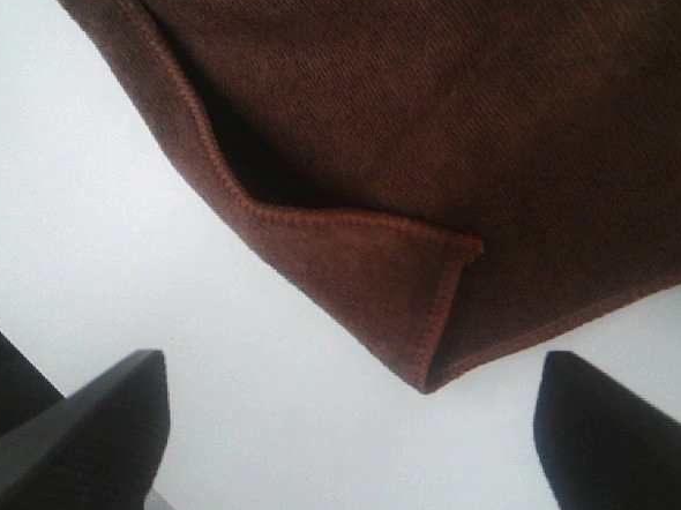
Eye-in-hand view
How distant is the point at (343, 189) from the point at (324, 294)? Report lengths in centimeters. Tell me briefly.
About 3.1cm.
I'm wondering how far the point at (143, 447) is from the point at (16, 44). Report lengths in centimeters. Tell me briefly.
Roughly 12.9cm in a straight line.
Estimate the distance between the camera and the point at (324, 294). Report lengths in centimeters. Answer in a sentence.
I'd estimate 15.7cm.
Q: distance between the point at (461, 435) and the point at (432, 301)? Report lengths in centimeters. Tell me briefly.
Straight line: 5.4cm.
